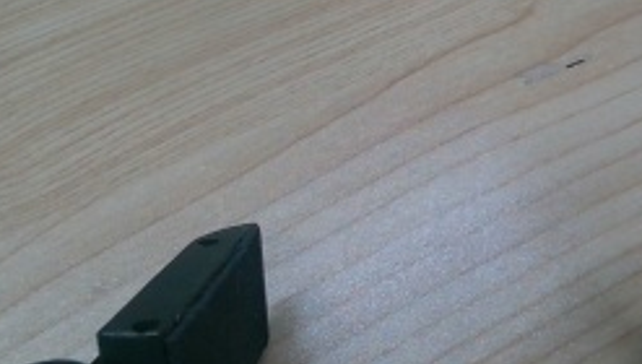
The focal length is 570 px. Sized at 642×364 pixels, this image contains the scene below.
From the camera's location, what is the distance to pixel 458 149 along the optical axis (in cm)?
12.5

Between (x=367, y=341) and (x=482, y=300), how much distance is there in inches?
0.93

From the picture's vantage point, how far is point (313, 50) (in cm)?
14.7

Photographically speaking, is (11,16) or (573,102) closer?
(573,102)

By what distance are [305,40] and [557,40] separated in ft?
0.211

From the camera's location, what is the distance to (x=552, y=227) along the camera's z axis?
112mm

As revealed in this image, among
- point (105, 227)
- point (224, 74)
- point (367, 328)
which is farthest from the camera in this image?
point (224, 74)

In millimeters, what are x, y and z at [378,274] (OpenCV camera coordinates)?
(12, 18, 111)

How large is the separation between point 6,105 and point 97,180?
1.36 inches

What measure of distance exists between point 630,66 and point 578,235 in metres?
0.052

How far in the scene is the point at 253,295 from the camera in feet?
0.288

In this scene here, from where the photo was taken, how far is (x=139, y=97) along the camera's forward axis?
0.475ft

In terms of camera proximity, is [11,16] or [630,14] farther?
[11,16]

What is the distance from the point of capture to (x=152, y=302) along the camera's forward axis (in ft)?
0.231

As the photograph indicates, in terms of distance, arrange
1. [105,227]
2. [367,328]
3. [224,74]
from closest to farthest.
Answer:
[367,328] → [105,227] → [224,74]

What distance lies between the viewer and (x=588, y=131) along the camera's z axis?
0.124 m

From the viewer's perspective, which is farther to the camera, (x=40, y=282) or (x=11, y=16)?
(x=11, y=16)

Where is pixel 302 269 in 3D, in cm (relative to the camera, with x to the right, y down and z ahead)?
(-0.3, 1.8, 11.4)

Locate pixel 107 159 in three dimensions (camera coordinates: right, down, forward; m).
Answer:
(-0.047, -0.004, 0.135)

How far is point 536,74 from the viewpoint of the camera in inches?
5.30

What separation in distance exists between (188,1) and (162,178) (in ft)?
0.187

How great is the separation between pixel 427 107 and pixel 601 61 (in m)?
0.046

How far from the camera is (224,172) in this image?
129mm
